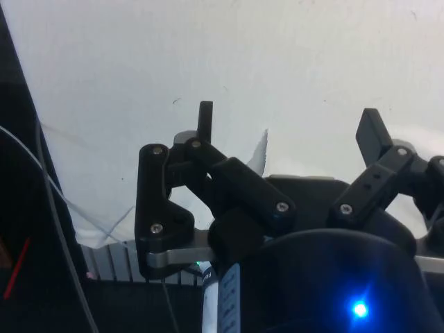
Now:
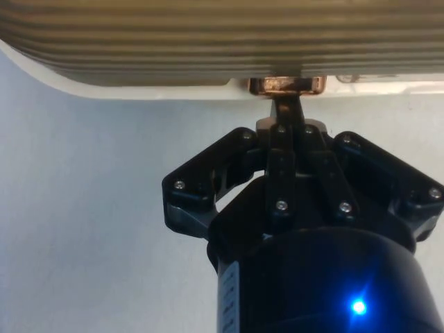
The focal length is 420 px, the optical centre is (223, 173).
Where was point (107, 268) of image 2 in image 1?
[97, 32]
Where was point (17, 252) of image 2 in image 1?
[24, 25]
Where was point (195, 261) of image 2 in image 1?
[167, 19]
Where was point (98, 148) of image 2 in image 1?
out of view
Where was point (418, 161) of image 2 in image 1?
out of view
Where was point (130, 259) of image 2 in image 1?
[113, 22]
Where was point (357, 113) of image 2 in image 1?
out of view
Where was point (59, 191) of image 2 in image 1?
out of view
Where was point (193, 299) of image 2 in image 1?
[173, 54]
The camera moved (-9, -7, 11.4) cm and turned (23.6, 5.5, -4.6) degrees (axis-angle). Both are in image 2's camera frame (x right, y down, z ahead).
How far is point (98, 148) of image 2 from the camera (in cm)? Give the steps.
In image 1: out of view, so can't triangulate
Depth ~ 42.3 cm
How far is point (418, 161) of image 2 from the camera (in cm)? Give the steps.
In image 1: out of view, so can't triangulate
Depth ~ 42.4 cm
